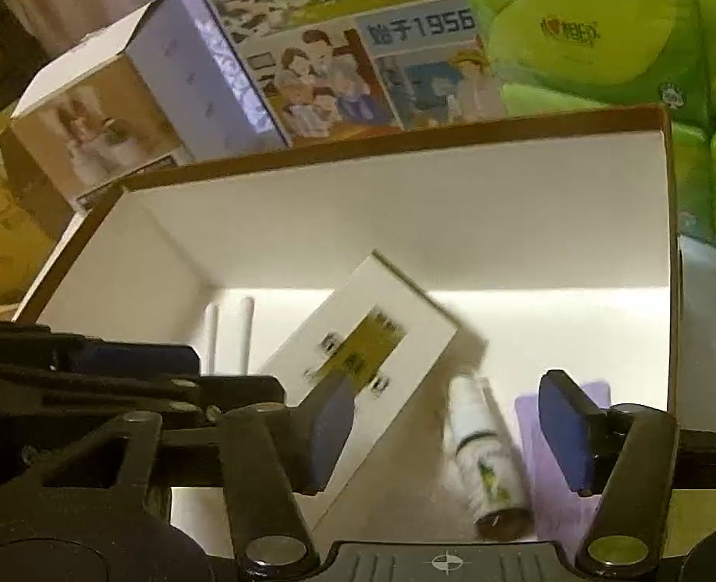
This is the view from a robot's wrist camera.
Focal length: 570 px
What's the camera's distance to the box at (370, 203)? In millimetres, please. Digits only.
302
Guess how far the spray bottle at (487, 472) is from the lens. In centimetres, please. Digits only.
24.2
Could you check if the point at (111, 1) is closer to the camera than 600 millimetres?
Nope.
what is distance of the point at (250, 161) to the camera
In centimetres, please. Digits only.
31.1
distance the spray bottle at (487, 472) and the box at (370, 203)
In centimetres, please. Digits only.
14.7
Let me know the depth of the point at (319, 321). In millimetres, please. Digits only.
267
